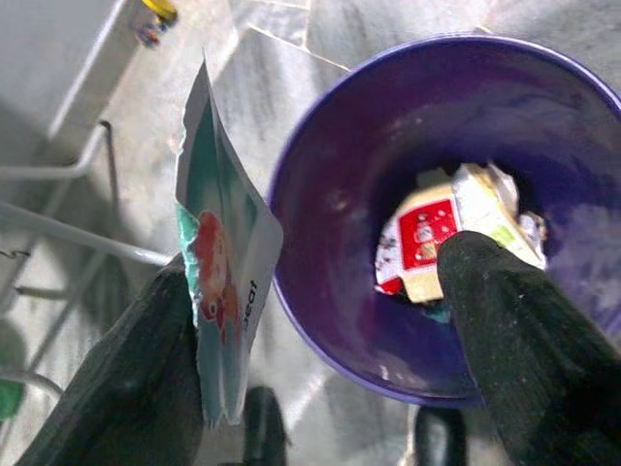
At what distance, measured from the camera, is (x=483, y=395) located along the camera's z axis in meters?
0.080

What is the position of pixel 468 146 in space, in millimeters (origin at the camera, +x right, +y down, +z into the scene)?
(182, -95, 454)

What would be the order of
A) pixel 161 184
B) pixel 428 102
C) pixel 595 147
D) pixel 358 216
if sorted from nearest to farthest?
pixel 595 147, pixel 428 102, pixel 358 216, pixel 161 184

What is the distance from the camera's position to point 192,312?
0.067 meters

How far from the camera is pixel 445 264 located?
0.097 metres

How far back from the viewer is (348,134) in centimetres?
39.6

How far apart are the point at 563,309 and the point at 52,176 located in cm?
95.4

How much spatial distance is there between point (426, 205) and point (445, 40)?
0.716 feet

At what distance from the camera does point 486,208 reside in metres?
0.443

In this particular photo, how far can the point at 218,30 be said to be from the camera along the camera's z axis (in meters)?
0.868

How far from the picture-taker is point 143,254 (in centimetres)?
76.0

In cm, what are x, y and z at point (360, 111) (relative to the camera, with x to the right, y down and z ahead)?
(4.7, -11.3, 37.8)

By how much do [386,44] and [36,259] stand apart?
1.066m

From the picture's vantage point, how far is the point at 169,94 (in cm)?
91.0

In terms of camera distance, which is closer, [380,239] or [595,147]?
[595,147]

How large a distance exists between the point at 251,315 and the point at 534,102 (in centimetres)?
32.4

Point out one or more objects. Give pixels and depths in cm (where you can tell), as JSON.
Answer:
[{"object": "bin", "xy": [388, 126], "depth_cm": 41.4}, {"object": "packet", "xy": [228, 261]}]

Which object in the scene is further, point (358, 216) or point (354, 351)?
point (358, 216)
